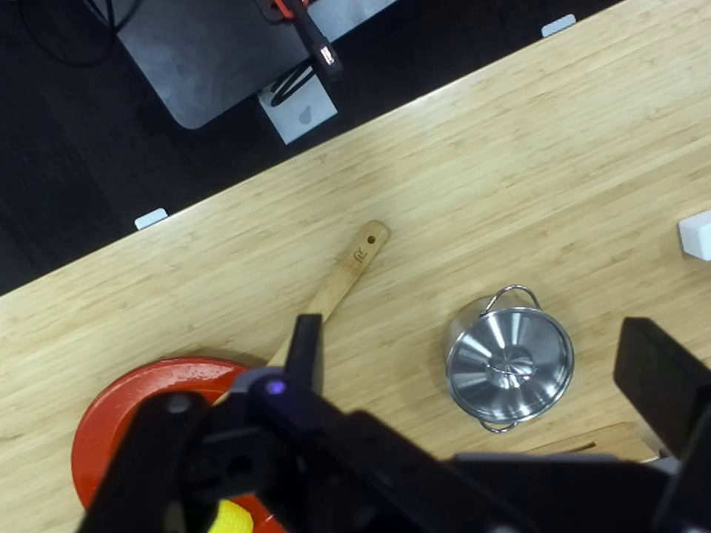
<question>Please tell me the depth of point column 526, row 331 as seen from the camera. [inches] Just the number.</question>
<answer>19.4</answer>
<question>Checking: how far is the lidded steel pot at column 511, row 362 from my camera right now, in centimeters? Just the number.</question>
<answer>49.9</answer>
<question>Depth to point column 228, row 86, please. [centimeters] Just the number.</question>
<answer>56.6</answer>
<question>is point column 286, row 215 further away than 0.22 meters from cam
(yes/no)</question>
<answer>yes</answer>
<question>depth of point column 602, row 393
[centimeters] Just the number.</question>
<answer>58.1</answer>
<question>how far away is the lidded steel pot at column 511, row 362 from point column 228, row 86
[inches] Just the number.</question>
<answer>15.5</answer>
